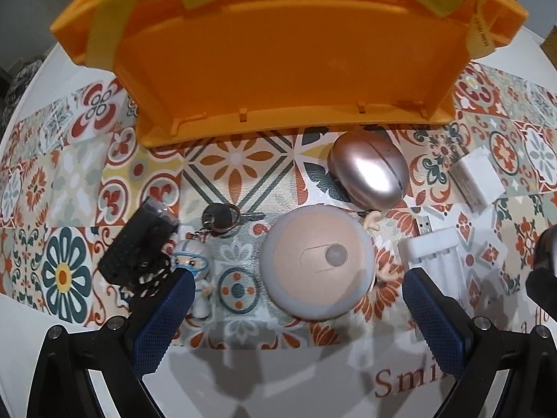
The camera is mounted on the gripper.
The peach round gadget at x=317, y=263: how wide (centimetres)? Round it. It's about 7 cm across.
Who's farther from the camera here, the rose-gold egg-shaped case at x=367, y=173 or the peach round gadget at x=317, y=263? Probably the rose-gold egg-shaped case.
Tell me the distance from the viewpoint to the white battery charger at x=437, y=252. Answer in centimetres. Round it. Estimated at 16 cm.
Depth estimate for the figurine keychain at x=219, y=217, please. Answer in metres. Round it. Approximately 0.17 m.
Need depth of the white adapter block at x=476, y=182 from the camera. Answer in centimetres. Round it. 17 cm, roughly.
